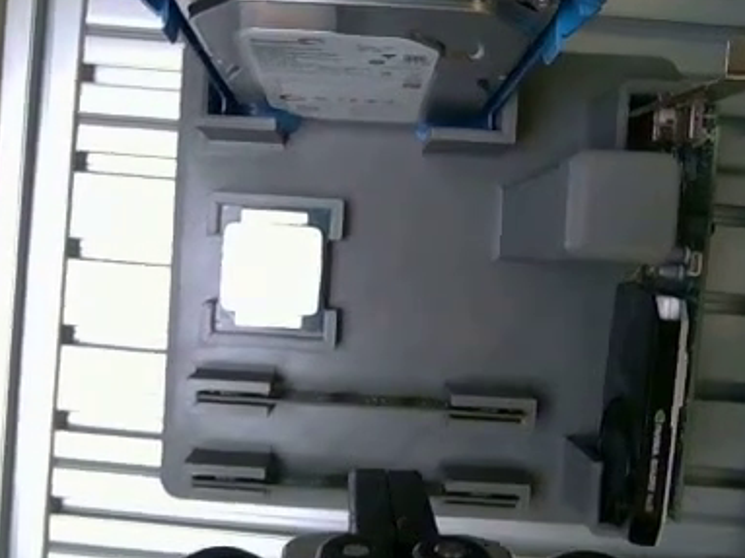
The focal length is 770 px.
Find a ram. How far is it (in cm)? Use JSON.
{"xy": [358, 399], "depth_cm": 33.6}
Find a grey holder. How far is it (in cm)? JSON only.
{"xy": [425, 269], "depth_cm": 33.6}
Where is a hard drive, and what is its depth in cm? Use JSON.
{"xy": [370, 63], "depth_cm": 24.0}
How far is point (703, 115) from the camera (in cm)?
25.7
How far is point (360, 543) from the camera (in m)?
0.114
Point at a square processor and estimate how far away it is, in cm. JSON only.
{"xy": [273, 271], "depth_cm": 32.5}
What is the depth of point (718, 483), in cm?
34.5
